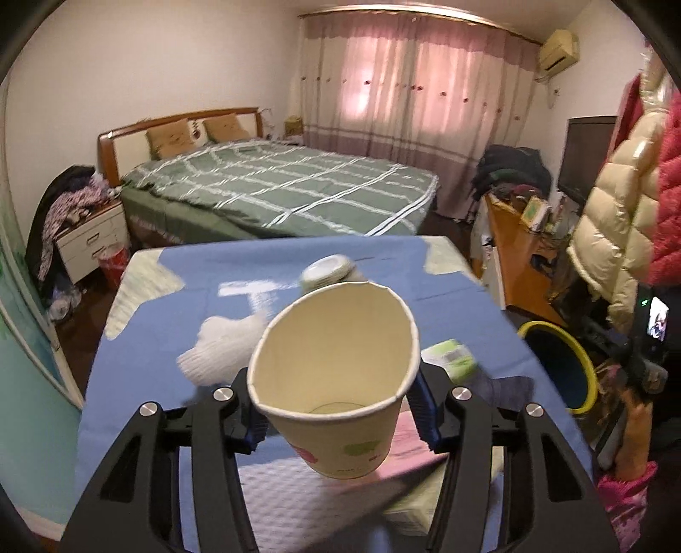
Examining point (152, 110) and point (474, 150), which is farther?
point (474, 150)

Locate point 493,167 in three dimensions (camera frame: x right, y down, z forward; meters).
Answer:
(1.461, -1.055, 1.970)

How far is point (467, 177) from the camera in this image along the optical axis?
250.5 cm

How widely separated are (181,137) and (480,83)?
3.08 meters

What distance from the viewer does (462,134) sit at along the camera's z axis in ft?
7.70

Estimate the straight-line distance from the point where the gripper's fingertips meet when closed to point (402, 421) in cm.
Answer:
10.8

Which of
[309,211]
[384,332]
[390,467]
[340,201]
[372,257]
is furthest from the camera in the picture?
[340,201]

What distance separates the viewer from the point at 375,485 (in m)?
0.16

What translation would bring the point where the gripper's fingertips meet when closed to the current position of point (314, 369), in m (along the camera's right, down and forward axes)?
(-0.011, 0.008, -0.009)

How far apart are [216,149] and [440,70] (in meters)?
2.52

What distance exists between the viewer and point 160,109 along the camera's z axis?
1539 mm

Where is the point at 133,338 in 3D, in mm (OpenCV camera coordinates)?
(-268, 76, 261)

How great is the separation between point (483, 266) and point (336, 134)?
264.0cm

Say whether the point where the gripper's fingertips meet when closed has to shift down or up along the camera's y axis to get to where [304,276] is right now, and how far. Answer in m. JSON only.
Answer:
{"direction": "up", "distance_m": 0.039}

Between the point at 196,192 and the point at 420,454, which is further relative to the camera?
the point at 196,192

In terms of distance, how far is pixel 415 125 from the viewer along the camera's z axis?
8.346ft

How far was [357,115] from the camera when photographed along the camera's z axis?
9.079 feet

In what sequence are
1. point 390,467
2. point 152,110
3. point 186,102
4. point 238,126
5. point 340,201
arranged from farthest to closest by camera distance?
point 238,126 → point 186,102 → point 152,110 → point 340,201 → point 390,467

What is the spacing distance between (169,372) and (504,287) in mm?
949

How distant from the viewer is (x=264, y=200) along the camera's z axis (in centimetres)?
114.9

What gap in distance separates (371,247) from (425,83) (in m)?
2.95

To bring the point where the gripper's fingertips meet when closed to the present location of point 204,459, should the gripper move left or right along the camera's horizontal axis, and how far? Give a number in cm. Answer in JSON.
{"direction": "left", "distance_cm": 3.1}

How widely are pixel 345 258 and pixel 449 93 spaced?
9.976 feet

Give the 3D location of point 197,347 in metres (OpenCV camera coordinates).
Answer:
(-0.138, 0.066, 0.225)

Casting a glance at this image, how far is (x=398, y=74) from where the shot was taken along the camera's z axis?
2279 mm

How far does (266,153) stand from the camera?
2157 millimetres

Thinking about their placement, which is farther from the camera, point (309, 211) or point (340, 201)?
point (340, 201)
